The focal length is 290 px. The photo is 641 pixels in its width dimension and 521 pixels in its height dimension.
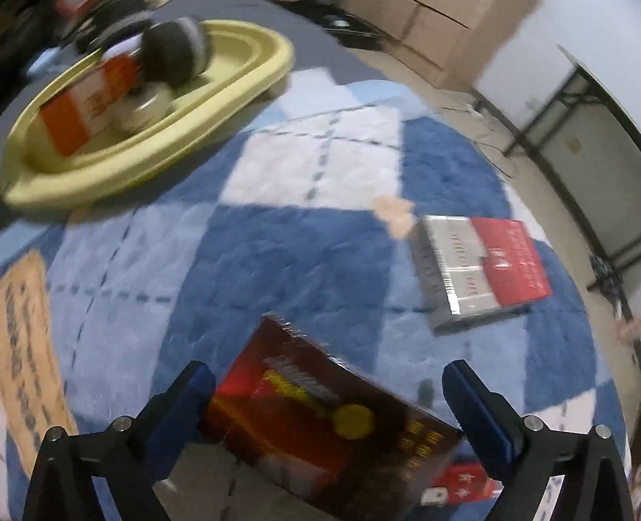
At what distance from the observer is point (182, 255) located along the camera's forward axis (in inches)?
5.52

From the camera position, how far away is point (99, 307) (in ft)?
0.39

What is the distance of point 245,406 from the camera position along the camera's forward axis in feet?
0.31

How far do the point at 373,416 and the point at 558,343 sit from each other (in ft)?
0.55

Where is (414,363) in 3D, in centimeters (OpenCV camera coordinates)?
(4.6, 5.0, 12.9)

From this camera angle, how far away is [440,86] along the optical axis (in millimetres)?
1368

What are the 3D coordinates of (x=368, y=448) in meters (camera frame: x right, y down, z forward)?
(0.017, 0.067, 0.086)

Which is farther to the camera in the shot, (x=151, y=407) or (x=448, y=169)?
(x=448, y=169)

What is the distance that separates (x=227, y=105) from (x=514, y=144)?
1511mm

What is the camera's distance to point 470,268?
139 millimetres

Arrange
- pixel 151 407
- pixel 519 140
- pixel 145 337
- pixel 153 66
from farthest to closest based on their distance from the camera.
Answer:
pixel 519 140 > pixel 153 66 > pixel 145 337 > pixel 151 407

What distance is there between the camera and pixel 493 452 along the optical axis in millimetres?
58

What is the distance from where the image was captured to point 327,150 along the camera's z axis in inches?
7.42

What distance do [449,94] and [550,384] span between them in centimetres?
177.6

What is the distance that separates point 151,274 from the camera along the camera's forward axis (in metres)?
0.13

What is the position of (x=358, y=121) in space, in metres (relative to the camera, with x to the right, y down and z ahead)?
(0.030, -0.111, 0.208)

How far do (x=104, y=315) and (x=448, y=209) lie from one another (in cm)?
21.9

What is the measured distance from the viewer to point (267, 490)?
90 millimetres

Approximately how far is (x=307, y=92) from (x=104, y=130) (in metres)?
0.18

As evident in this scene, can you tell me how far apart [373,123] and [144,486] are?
0.25 metres

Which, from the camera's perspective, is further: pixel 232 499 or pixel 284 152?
pixel 284 152

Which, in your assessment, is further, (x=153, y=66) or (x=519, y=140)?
(x=519, y=140)

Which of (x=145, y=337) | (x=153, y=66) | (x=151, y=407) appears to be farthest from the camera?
(x=153, y=66)
